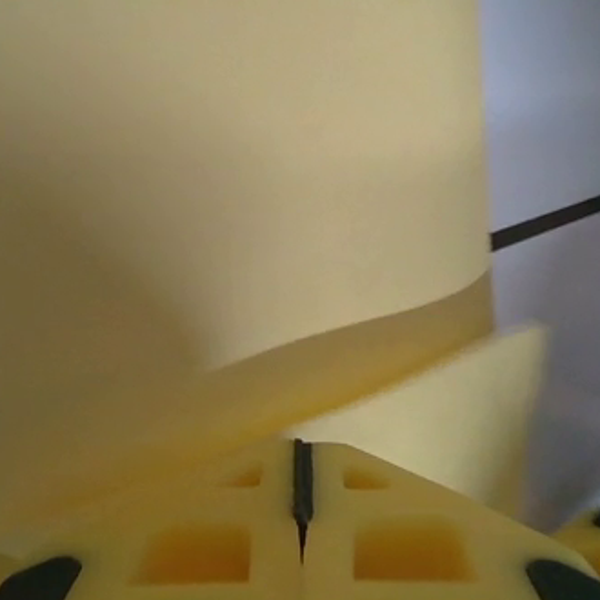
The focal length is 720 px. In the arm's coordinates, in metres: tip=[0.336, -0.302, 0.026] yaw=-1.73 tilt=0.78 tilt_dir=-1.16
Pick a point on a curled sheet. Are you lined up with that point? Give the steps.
Curled sheet: pixel (133, 35)
Spot straight below the gripper: (235, 444)
Offset right in the picture: about -0.016 m
Offset up in the picture: about 0.057 m
Picture right, in the arm's axes = (cos(yaw), sin(yaw)) = (cos(-1.73), sin(-1.73)) = (-0.159, -0.987)
Picture up, in the arm's axes = (-sin(yaw), cos(yaw)) = (0.987, -0.159)
Move = offset right * picture right + offset up * picture up = -0.016 * (-0.159, -0.987) + 0.057 * (0.987, -0.159) = (0.059, 0.007) m
Target = tip + move = (0.336, -0.302) + (0.059, 0.007) = (0.395, -0.295) m
Distance to move = sqrt(0.059^2 + 0.007^2) = 0.059 m
Lined up (within 0.02 m)? 0.059 >= 0.02, so no
